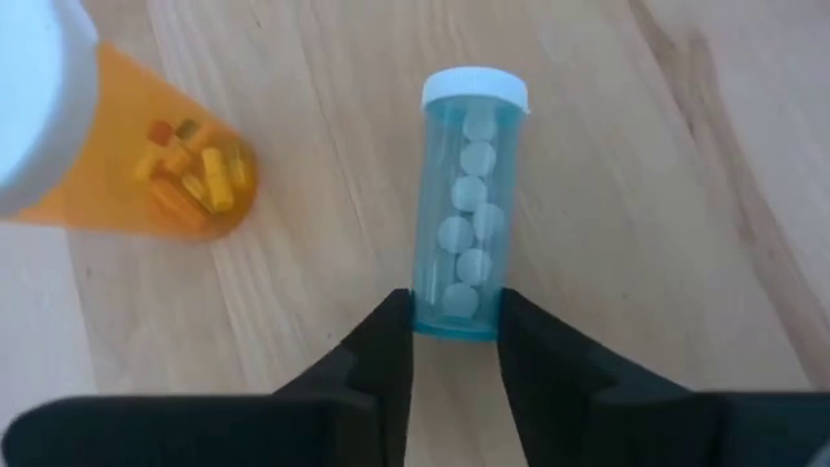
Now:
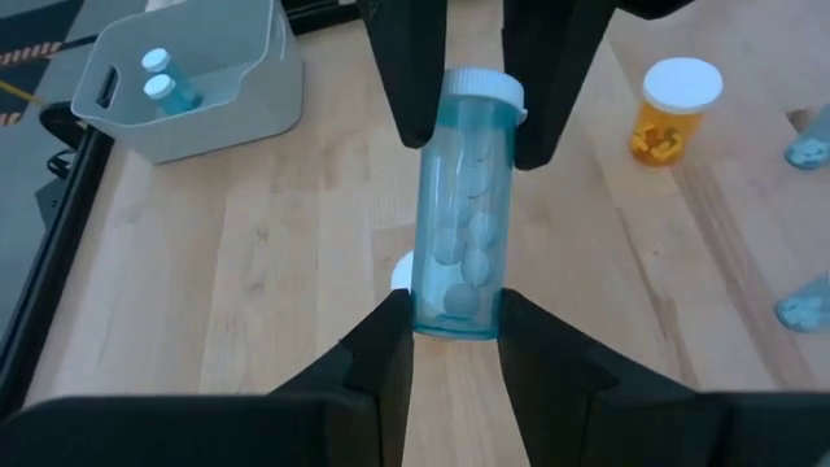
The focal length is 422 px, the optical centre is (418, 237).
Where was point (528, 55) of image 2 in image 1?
moved
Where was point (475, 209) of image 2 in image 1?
moved
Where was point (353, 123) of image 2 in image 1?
out of view
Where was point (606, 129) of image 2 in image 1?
out of view
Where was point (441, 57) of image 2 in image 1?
moved
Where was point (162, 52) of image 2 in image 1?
out of view
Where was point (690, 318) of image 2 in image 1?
[742, 71]
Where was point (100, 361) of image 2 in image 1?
out of view
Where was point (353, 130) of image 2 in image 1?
out of view
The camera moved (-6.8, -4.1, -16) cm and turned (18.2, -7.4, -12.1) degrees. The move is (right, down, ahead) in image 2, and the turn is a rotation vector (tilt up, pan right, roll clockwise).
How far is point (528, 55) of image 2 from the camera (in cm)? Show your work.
Match in image 1: it moved, so can't triangulate
Depth ~ 11.4 cm
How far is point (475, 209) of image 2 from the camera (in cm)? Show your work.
Match in image 1: it moved, so can't triangulate
Depth ~ 9.6 cm
